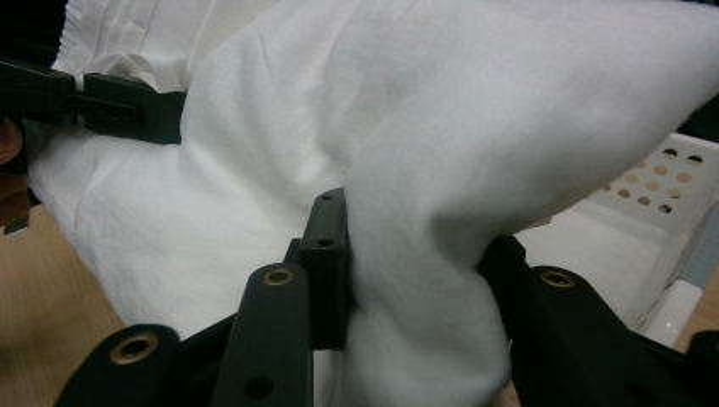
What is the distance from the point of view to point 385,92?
0.084 metres

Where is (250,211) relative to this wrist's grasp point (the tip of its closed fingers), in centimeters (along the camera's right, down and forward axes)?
(-4.4, -0.4, 0.6)

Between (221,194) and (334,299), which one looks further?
(221,194)

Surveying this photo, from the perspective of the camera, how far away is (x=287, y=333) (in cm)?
5.5

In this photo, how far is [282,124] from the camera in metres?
0.111

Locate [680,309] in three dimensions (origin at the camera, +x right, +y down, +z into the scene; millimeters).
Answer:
(150, 50, 170)

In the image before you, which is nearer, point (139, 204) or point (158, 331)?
point (158, 331)

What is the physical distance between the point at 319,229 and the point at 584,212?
32.7cm

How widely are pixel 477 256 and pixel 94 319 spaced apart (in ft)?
1.108

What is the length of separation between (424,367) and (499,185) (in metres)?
0.037

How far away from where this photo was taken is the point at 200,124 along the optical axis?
5.68 inches

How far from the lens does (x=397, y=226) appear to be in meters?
0.069

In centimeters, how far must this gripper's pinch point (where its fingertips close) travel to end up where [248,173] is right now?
5.1

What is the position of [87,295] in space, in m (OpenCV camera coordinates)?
(-0.234, 0.080, 0.315)

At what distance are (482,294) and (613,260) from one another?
0.287 meters

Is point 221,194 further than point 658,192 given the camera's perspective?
No

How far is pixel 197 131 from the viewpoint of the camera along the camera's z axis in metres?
0.147

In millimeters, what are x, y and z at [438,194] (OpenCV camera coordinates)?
(14, -2, 63)

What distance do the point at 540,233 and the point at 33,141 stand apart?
348 mm

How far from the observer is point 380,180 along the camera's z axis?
0.075m

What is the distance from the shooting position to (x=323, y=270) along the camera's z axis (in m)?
0.074

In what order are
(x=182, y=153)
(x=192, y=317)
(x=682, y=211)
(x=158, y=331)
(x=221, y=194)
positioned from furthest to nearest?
1. (x=682, y=211)
2. (x=182, y=153)
3. (x=221, y=194)
4. (x=192, y=317)
5. (x=158, y=331)

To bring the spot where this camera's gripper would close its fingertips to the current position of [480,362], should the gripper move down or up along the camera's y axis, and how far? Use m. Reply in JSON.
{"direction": "down", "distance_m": 0.023}

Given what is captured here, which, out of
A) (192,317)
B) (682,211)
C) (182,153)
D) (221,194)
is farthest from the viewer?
(682,211)

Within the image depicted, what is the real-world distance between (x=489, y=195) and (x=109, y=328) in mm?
333

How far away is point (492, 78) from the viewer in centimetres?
6.3

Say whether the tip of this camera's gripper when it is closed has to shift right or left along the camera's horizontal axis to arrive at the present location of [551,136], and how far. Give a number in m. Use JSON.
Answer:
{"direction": "right", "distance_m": 0.021}
